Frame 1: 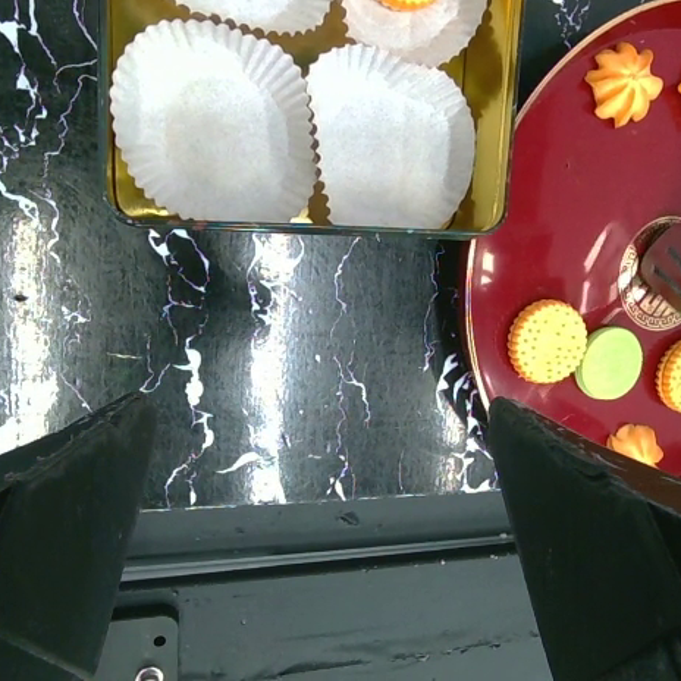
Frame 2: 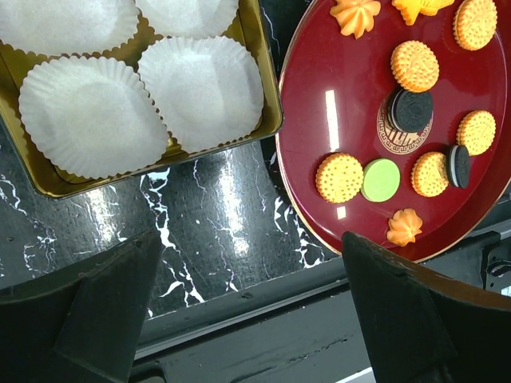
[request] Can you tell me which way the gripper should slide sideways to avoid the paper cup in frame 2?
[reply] right
